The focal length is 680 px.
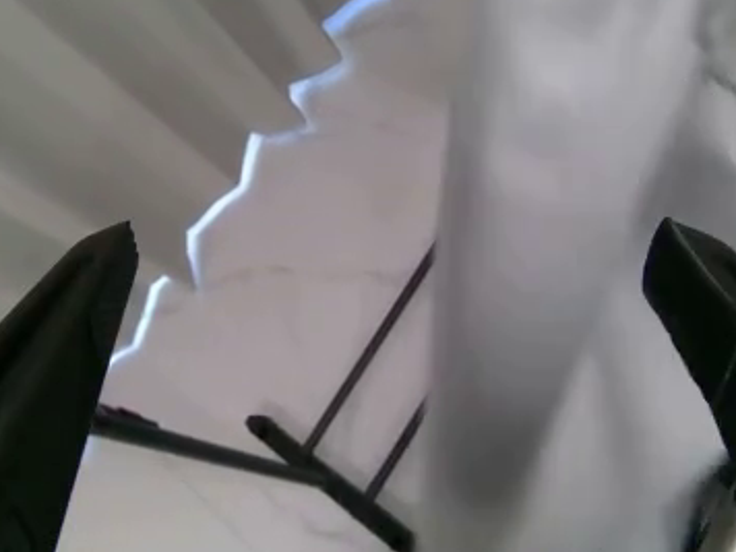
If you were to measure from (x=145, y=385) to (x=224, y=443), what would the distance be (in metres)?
0.24

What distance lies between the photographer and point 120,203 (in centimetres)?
126.6

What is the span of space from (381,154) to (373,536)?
0.71 metres

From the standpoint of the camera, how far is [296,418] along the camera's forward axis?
1.18 metres

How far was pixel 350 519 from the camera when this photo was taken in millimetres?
1080

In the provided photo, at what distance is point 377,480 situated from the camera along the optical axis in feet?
3.56

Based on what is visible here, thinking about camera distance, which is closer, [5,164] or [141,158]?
[5,164]

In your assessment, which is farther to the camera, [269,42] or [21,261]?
[269,42]

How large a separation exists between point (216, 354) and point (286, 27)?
2.233 feet

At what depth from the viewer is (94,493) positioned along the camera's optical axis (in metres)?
1.29

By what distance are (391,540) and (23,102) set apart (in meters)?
0.90

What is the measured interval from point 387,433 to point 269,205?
1.807ft

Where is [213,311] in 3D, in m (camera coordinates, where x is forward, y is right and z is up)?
(1.352, -0.314, -0.071)

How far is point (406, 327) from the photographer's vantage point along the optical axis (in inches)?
45.89

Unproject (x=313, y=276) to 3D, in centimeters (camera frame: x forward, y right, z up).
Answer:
(128.6, -10.6, 0.0)

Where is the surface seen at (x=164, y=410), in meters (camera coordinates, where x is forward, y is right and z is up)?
(1.306, -0.401, -0.265)

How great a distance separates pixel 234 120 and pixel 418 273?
523 millimetres

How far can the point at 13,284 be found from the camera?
1.17 metres

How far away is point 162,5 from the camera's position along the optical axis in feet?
3.76

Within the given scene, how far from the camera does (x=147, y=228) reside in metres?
1.33
